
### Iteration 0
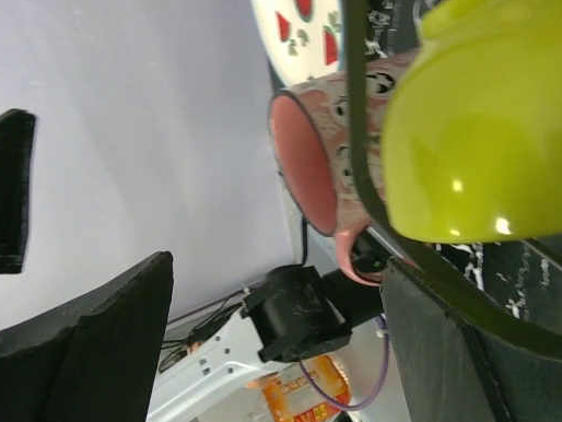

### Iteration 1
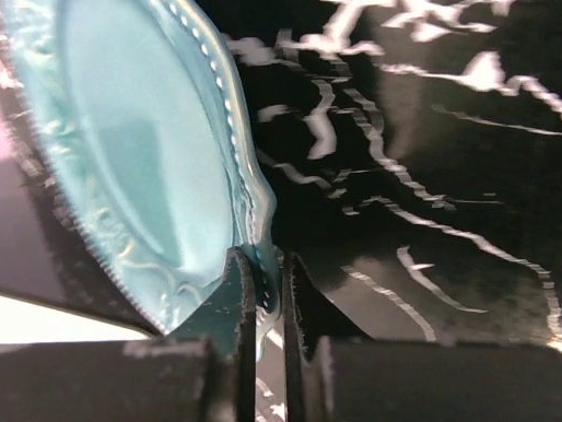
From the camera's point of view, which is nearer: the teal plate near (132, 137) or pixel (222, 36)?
pixel (222, 36)
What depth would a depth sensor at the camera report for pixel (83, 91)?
20.6 cm
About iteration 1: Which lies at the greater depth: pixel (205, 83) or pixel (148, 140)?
pixel (148, 140)
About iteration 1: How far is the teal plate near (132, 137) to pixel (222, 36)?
8.0 cm
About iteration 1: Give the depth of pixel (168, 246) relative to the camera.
21.4 cm
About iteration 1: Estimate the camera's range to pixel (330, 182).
13.5 cm
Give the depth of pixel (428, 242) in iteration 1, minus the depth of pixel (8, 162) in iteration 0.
-10.3 cm
